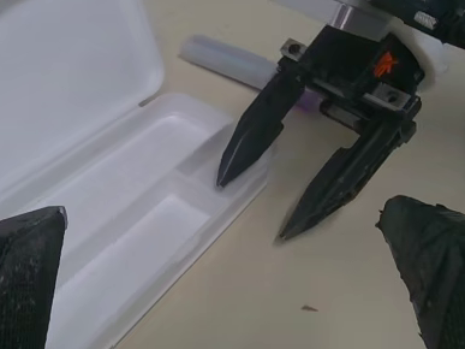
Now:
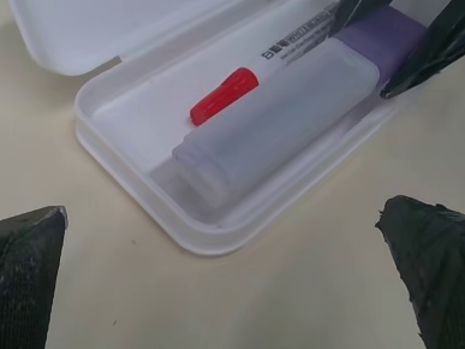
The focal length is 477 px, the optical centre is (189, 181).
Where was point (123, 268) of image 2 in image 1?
out of view
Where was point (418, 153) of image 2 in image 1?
[304, 343]
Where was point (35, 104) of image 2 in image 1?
out of view
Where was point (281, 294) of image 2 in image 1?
out of view
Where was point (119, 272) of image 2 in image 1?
out of view
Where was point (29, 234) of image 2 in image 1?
on the gripper
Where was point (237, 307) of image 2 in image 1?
out of view
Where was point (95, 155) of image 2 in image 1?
out of view
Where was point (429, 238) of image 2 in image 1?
on the gripper
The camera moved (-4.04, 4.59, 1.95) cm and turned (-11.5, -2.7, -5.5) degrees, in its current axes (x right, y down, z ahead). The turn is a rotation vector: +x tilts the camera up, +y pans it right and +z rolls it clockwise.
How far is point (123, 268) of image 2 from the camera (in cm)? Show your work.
Match in image 1: out of view, so can't triangulate
Depth by eye ≈ 16.2 cm
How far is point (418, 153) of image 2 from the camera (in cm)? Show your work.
Match in image 1: (304, 343)
Lens distortion: small
Corrected for the turn = (304, 343) rotated by (11.5, 2.7, 5.5) degrees = (311, 254)
Parallax in x = 311 − 418 = -107 px
Pixels from centre = 311 − 189 = 122 px
Depth = (focal length × move right − pixels from centre × move ahead) ÷ parallax = (477 × (-4.04) − 122 × 1.95) ÷ (-107) = (-1927.08 − 237.9) ÷ (-107) = -2164.98 ÷ (-107) = 20.2 cm
